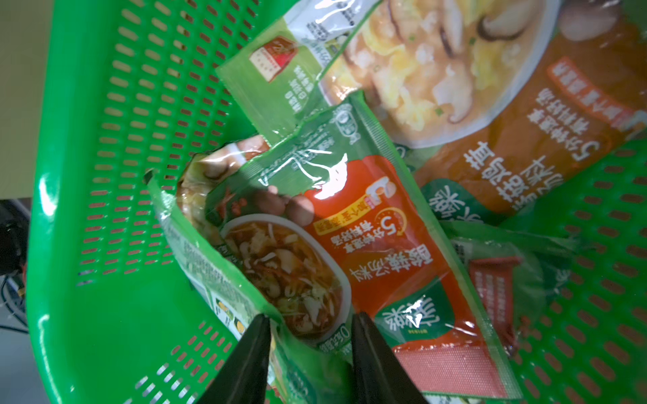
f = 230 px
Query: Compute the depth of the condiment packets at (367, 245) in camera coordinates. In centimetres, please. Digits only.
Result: 11.7
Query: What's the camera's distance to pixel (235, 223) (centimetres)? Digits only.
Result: 13.4
